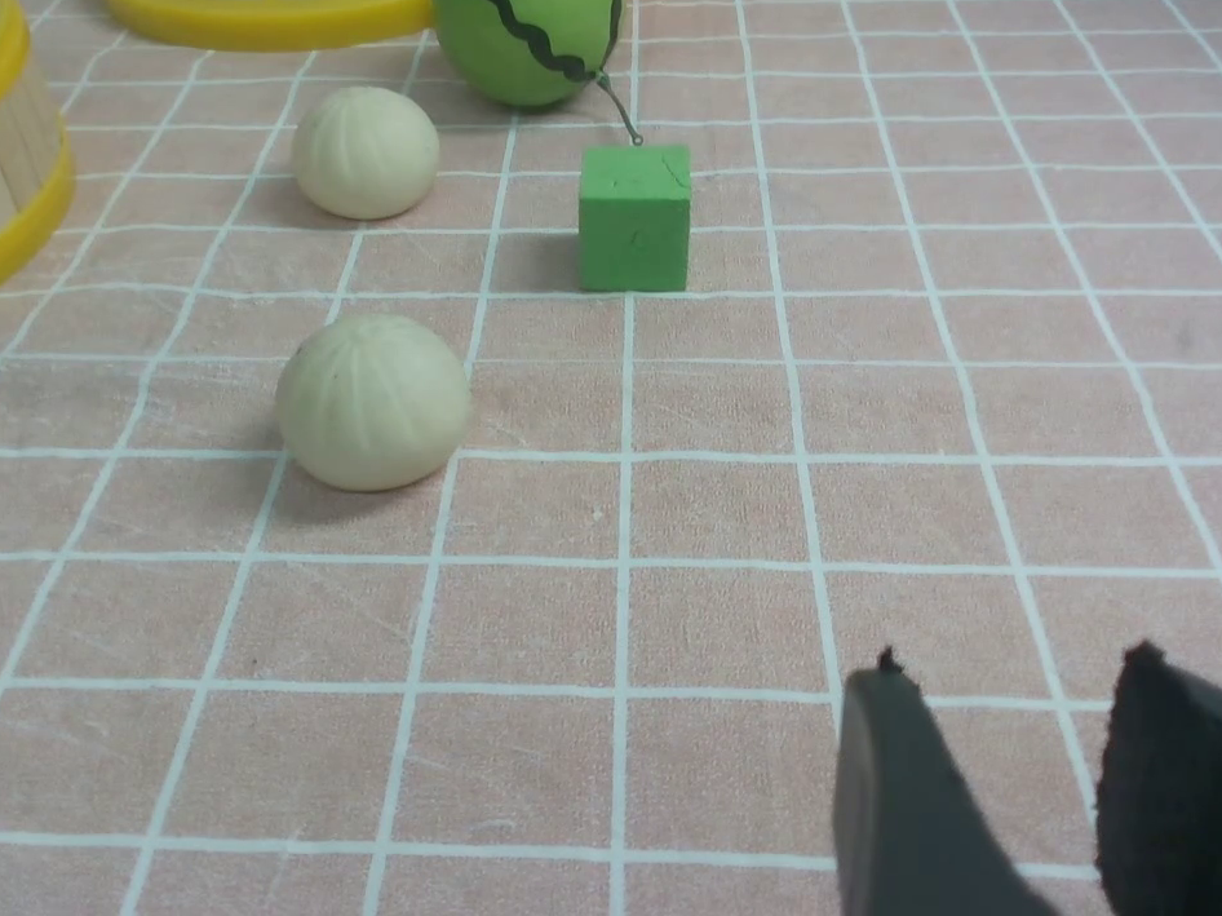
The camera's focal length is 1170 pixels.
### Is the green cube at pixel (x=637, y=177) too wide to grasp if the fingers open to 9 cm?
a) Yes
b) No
b

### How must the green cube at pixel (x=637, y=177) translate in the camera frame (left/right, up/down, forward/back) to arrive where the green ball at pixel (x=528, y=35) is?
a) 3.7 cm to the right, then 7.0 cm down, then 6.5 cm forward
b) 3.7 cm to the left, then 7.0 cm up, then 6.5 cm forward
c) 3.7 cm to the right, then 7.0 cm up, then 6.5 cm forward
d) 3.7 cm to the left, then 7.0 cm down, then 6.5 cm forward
b

